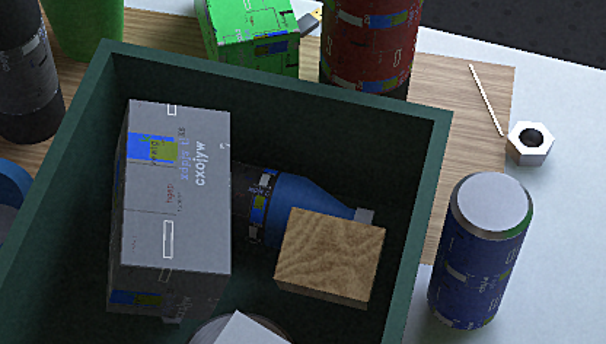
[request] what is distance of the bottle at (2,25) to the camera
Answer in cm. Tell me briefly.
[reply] Depth: 76.4 cm.
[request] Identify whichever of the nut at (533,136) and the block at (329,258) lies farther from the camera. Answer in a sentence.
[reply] I think the nut.
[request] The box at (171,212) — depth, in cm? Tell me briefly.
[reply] Maybe 68.6 cm.
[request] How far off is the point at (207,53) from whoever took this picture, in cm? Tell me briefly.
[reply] Somewhere near 93.4 cm.
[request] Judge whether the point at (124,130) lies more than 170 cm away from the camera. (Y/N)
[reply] N.
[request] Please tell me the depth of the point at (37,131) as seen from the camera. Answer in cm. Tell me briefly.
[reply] Estimated at 86.7 cm.
